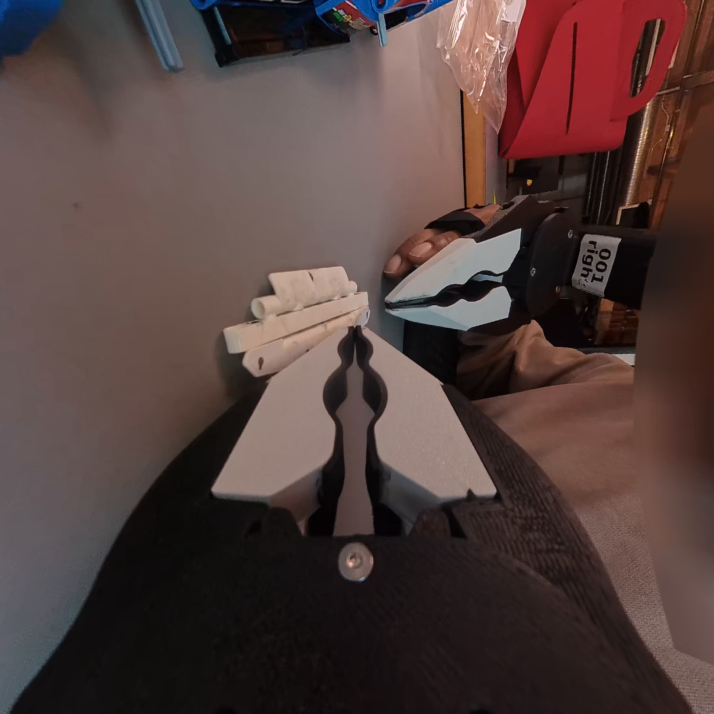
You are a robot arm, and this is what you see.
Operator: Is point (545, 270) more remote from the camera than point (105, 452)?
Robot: Yep.
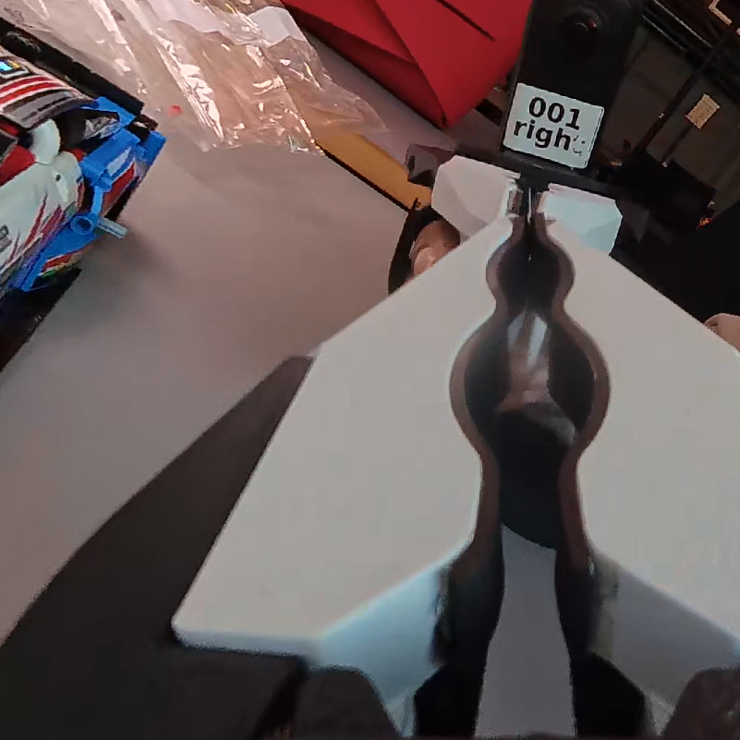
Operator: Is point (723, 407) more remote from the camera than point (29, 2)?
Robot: Nope.
